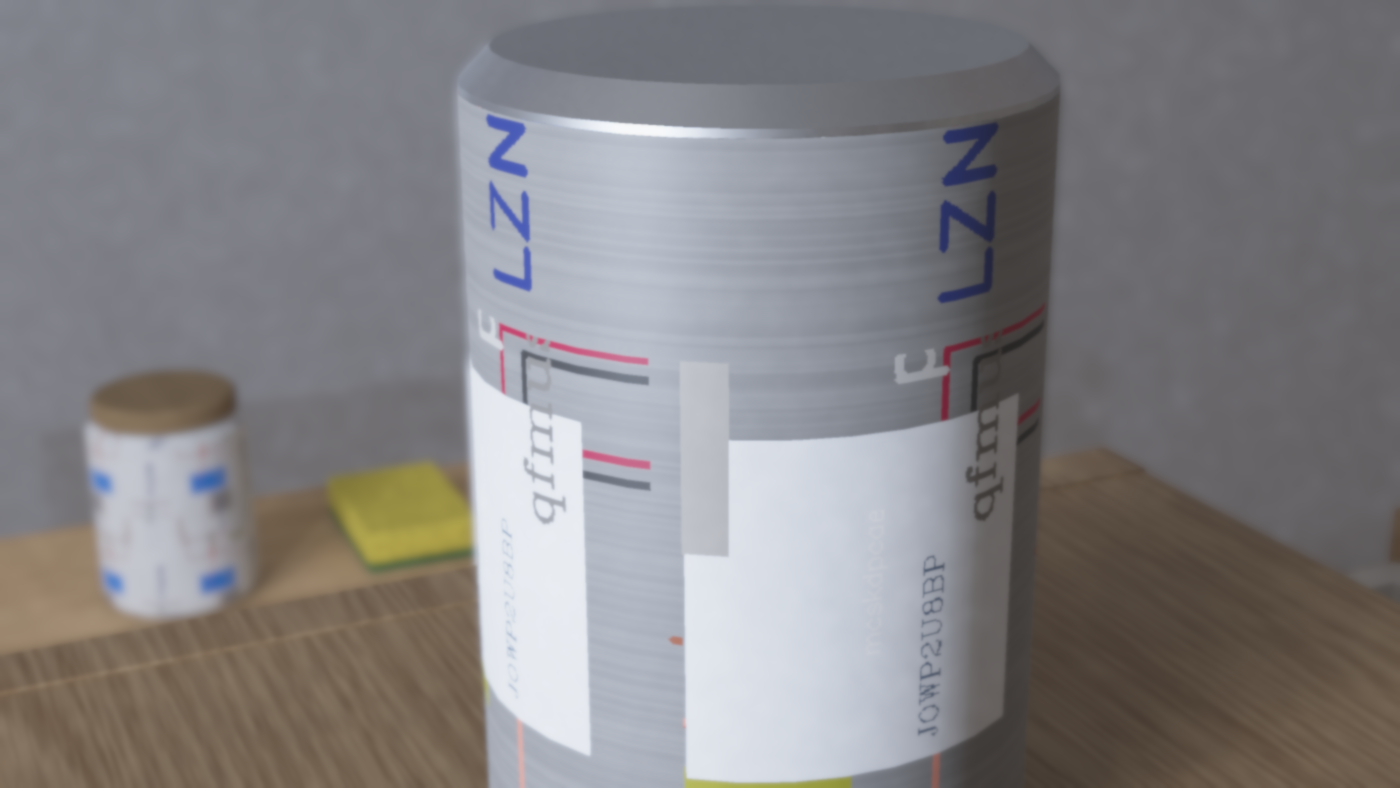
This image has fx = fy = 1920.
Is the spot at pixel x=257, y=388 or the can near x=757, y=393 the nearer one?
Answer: The can near x=757, y=393.
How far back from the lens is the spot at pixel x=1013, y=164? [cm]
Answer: 21.6 cm.
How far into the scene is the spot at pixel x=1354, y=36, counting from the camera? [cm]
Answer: 308.4 cm.
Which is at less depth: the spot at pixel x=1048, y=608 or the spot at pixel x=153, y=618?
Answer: The spot at pixel x=1048, y=608.
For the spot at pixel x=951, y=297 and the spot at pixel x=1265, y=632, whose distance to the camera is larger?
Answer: The spot at pixel x=1265, y=632.
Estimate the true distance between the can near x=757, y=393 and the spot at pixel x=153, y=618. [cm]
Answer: 96.6 cm.
